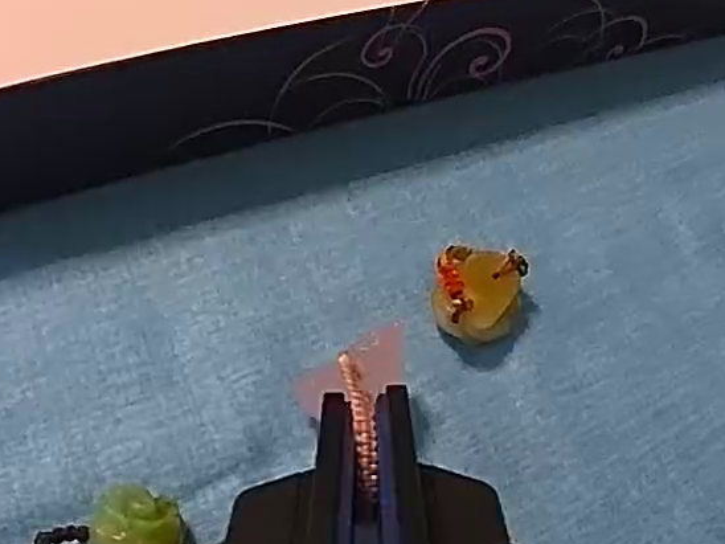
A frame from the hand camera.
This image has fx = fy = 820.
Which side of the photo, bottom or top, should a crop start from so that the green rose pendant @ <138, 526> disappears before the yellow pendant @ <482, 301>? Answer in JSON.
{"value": "bottom"}
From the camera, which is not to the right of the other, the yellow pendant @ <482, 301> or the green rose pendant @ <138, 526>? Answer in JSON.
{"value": "the green rose pendant"}
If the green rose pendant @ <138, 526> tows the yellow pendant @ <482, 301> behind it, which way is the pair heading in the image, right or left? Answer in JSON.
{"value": "left"}
